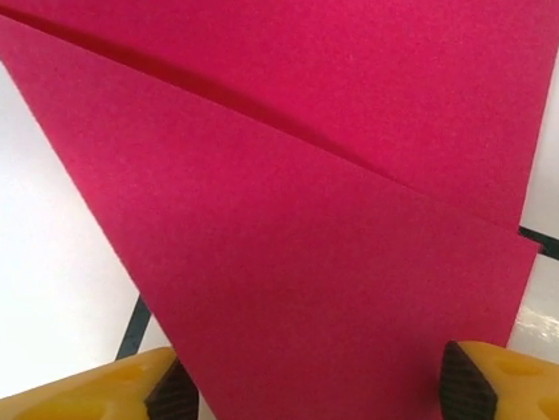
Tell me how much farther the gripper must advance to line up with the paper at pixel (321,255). Roughly 1.9 cm.
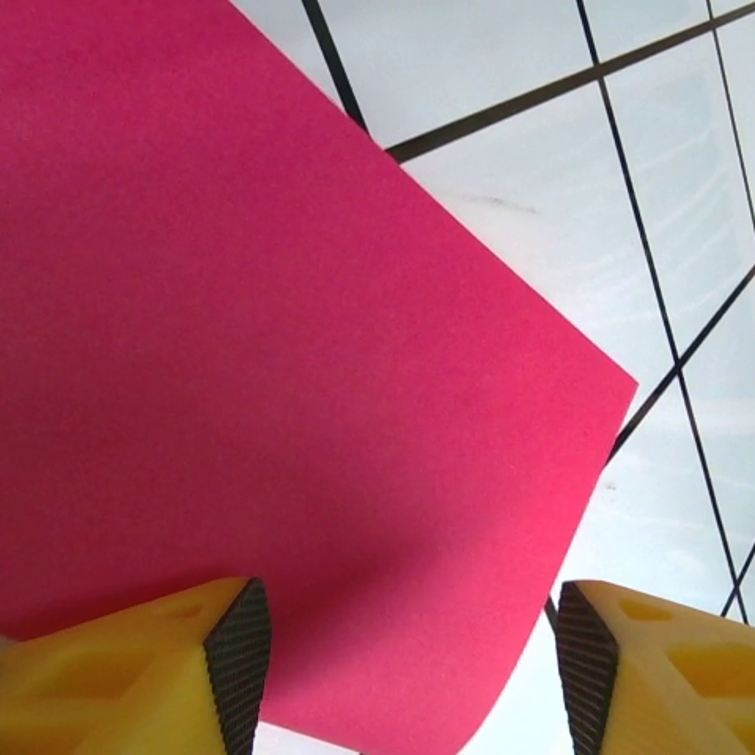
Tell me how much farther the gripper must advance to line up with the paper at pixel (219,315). Roughly 2.7 cm.
